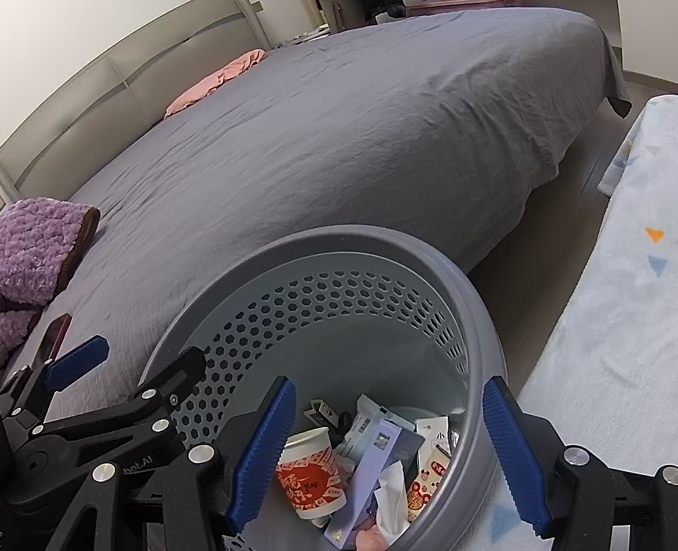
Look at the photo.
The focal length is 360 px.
- Determine whether point [561, 195] or point [309, 289] is closer to the camera.
Options: point [561, 195] | point [309, 289]
- point [309, 289]
- between point [375, 36] and point [291, 536] which is further from camera
Options: point [375, 36] | point [291, 536]
- point [375, 36]
- What's the camera's distance to point [115, 387]?
Options: 17.9 cm | 28.1 cm
- 28.1 cm
- Would point [225, 52] be farther from the viewpoint than point [155, 390]?
Options: No | Yes
- Yes
- what's the real distance point [291, 536] to point [561, 195]
Options: 53.0 cm | 277.9 cm | 159.9 cm | 92.0 cm
- 92.0 cm
